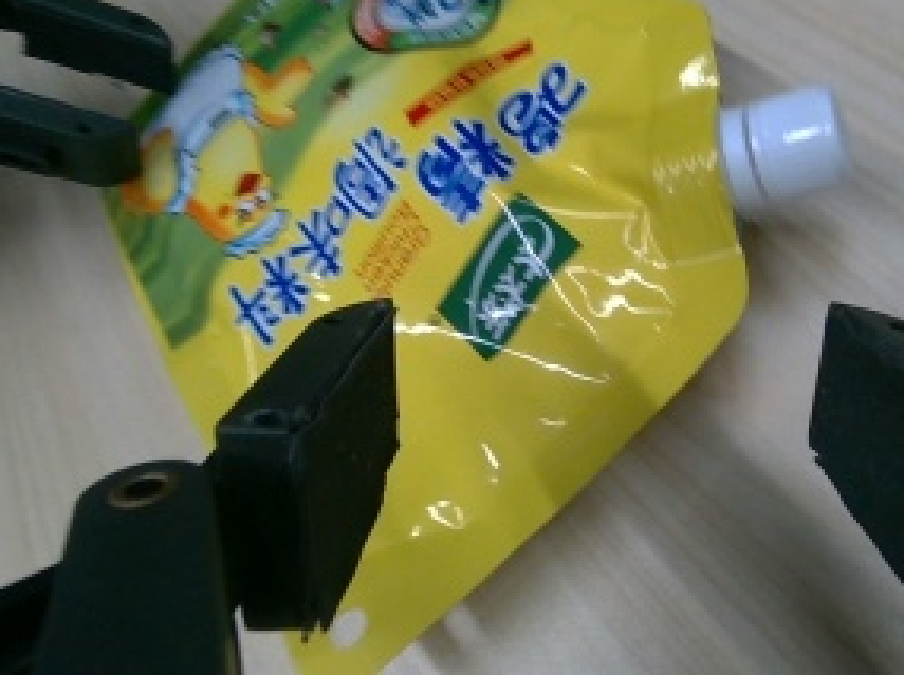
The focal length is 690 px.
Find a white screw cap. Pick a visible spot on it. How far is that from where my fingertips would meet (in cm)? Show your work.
Where the fingertips would meet: at (592, 334), depth ≈ 11.2 cm
White screw cap: at (785, 141), depth ≈ 13.5 cm
Forward = object depth - fingertip depth = 13.5 - 11.2 = 2.3 cm
Right of the fingertips ≈ 4.0 cm
Down from the fingertips ≈ -3.7 cm
Straight-line distance = √(forward² + right² + down²) = √(2.3² + 4.0² + (-3.7)²) = 5.9 cm
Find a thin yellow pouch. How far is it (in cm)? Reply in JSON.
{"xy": [429, 144], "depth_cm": 16.1}
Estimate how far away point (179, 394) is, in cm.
19.1
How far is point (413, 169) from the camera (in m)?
0.16
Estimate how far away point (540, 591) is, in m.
0.14
